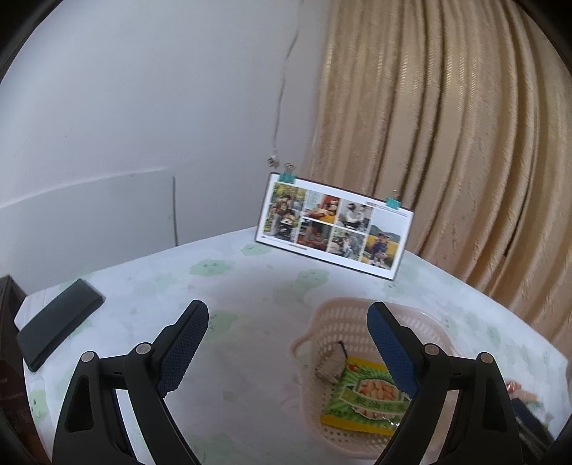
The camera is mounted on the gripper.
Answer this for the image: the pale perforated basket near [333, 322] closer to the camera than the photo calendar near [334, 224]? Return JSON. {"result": true}
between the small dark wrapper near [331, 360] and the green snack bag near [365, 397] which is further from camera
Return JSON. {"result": "small dark wrapper"}
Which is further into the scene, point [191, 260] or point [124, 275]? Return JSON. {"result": "point [191, 260]"}
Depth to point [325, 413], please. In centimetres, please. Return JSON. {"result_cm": 15.8}
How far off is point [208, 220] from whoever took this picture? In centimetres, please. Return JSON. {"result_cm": 90.2}
